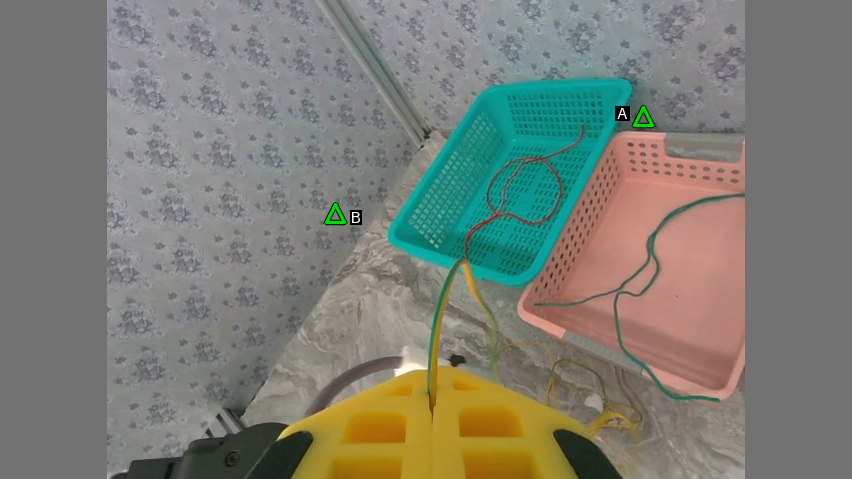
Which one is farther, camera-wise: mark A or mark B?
Mark B.
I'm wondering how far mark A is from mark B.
599 millimeters.
